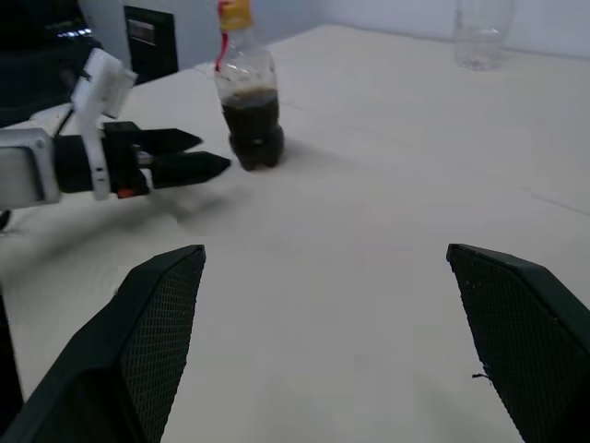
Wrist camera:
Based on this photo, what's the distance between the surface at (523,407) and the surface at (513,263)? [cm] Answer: Best guess: 2.8 cm.
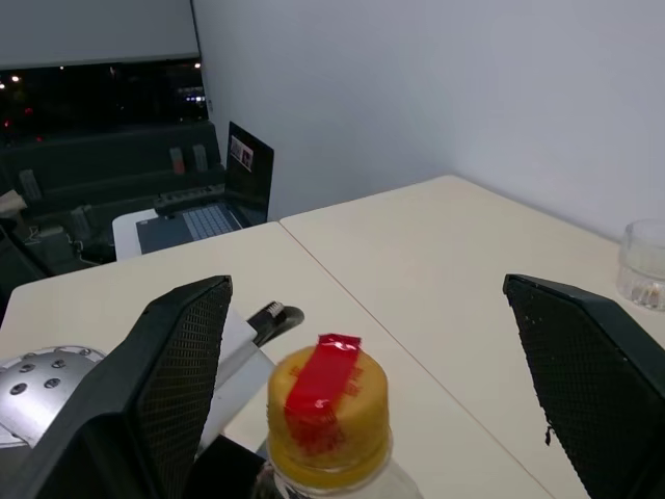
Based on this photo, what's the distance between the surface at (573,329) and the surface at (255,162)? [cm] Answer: Best guess: 85.6 cm.
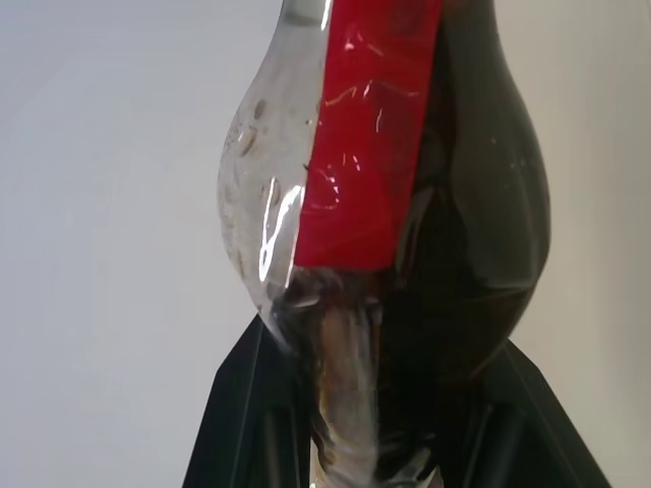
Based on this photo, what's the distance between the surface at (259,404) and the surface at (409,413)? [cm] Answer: Best guess: 2.5 cm.
